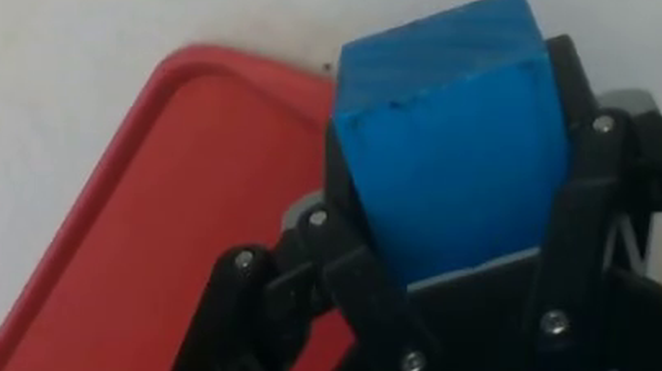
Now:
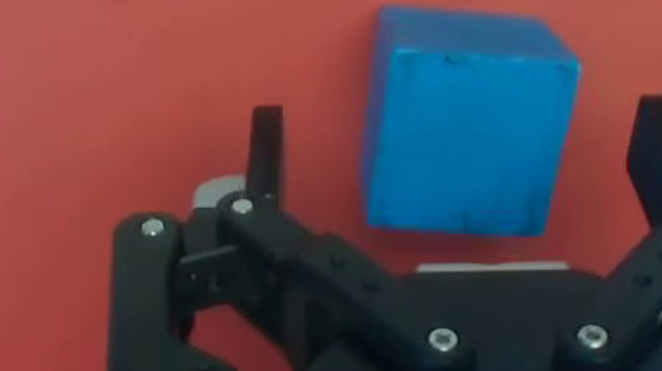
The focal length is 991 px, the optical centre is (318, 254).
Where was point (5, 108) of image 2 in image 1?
out of view
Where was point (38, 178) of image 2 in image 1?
out of view
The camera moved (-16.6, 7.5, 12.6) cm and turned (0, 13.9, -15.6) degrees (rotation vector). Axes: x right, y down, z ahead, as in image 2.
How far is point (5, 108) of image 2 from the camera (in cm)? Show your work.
In image 1: out of view, so can't triangulate
Depth by eye: about 30.3 cm
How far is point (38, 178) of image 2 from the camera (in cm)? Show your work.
In image 1: out of view, so can't triangulate
Depth by eye: about 31.4 cm
